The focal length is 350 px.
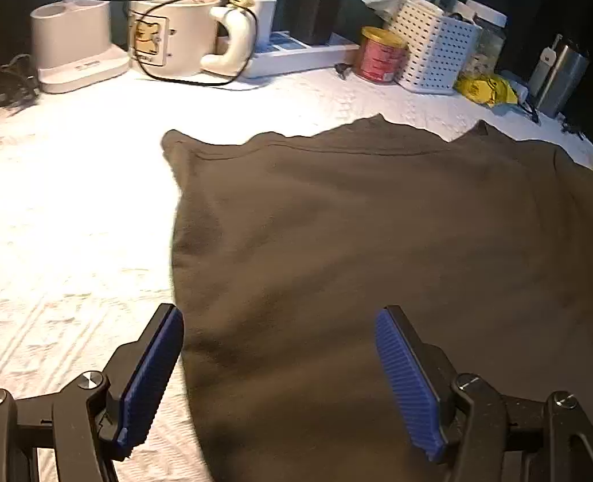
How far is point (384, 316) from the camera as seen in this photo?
11.2 centimetres

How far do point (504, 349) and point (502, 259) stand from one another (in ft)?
0.275

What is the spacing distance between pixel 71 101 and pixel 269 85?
7.80 inches

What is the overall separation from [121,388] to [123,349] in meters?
0.017

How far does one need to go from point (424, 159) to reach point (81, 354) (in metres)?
0.295

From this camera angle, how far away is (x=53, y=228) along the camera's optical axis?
17.5cm

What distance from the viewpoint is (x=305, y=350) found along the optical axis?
16.3 cm

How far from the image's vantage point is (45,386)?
0.122m

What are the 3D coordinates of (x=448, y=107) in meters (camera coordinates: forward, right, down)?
(0.414, 0.203, -0.174)

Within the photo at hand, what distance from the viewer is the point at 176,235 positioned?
0.187 meters

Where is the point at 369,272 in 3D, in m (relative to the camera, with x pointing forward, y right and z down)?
(0.205, 0.043, 0.019)

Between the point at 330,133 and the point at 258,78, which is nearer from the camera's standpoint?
the point at 330,133

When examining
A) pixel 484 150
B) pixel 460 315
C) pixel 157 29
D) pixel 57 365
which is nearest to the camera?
pixel 57 365

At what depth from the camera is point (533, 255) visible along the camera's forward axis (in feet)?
0.817

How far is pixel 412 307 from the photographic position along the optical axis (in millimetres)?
194

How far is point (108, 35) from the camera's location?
0.297m

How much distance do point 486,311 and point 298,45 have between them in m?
0.346

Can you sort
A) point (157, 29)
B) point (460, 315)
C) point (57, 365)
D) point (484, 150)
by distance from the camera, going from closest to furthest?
point (57, 365) < point (460, 315) < point (157, 29) < point (484, 150)

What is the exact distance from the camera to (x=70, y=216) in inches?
7.20

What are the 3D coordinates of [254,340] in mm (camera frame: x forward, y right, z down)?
(160, -19, 47)

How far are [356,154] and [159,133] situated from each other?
15.9cm

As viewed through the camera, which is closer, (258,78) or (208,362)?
(208,362)

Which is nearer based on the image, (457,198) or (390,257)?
(390,257)
